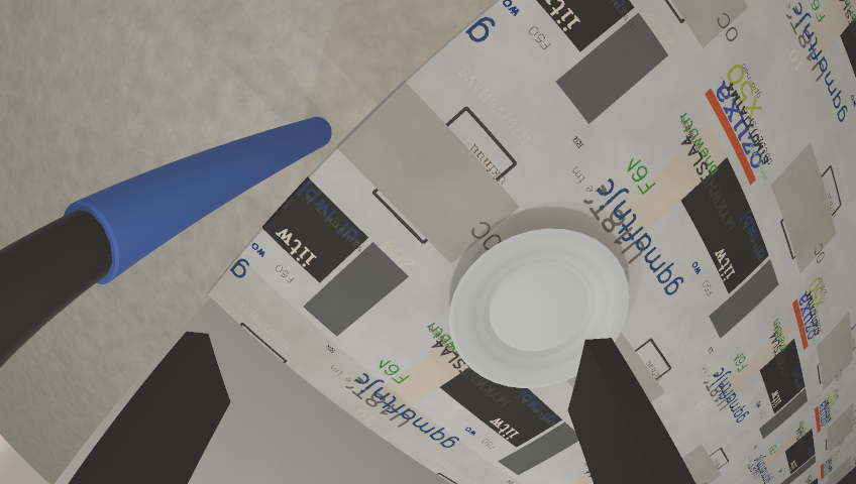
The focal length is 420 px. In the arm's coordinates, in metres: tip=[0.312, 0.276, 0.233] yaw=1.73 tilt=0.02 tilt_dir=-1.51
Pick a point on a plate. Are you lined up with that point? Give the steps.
Plate: pixel (537, 307)
Where the gripper would land: (424, 178)
Offset right in the picture ≈ 0.096 m
Offset up in the picture ≈ -0.109 m
Picture right, in the arm's axes = (cos(yaw), sin(yaw)) = (cos(1.73), sin(1.73)) = (-0.159, 0.987)
Picture up, in the arm's axes = (-sin(yaw), cos(yaw)) = (-0.987, -0.159)
Move = offset right * picture right + offset up * picture up = 0.096 * (-0.159, 0.987) + (-0.109) * (-0.987, -0.159) = (0.092, 0.112) m
New position = tip + move = (0.312, 0.276) + (0.092, 0.112) = (0.404, 0.388) m
Length of the move = sqrt(0.092^2 + 0.112^2) = 0.145 m
Lined up (within 0.02 m)? 0.145 >= 0.02, so no
